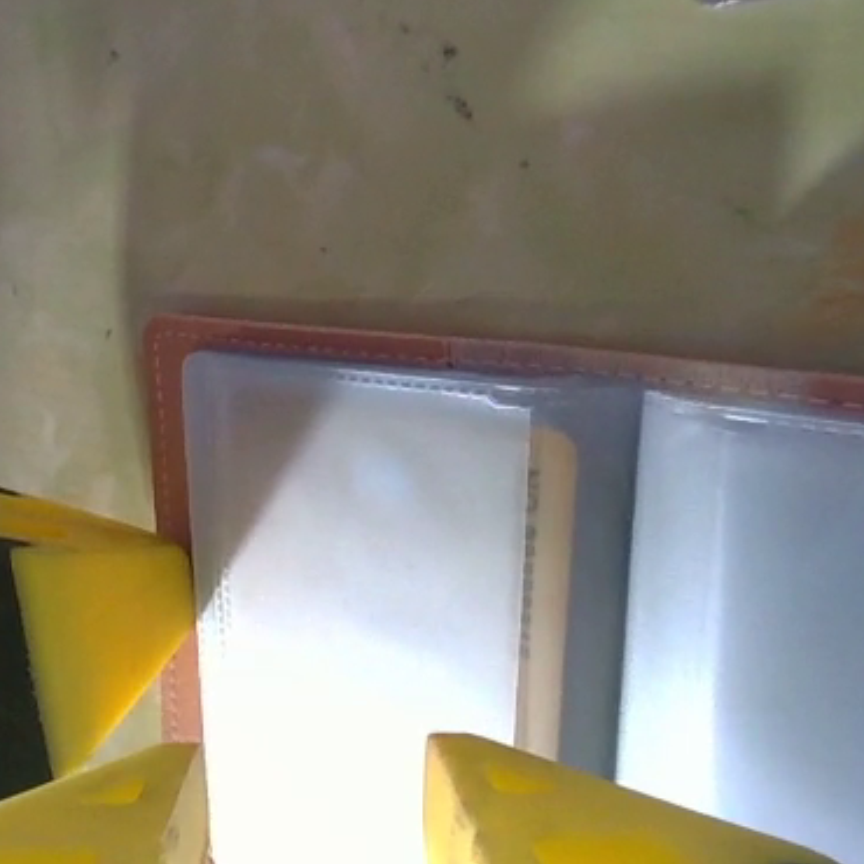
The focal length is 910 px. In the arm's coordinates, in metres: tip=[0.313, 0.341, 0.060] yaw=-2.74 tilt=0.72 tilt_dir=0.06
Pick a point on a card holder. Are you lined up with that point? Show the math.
Card holder: pixel (804, 633)
Going straight down, the gripper lands at: (475, 663)
Offset right in the image ≈ 0.036 m
Offset up in the image ≈ 0.014 m
Image right, in the arm's axes = (cos(yaw), sin(yaw)) = (cos(-2.74), sin(-2.74)) = (-0.920, -0.391)
Image up, in the arm's axes = (-sin(yaw), cos(yaw)) = (0.391, -0.920)
Move = offset right × image right + offset up × image up = 0.036 × (-0.920, -0.391) + 0.014 × (0.391, -0.920) = (-0.028, -0.027) m
New position = tip + move = (0.313, 0.341) + (-0.028, -0.027) = (0.285, 0.314) m
Length of the move = √((-0.028)² + (-0.027)²) = 0.039 m
Lined up (within 0.02 m)? 0.039 ≥ 0.02, so no
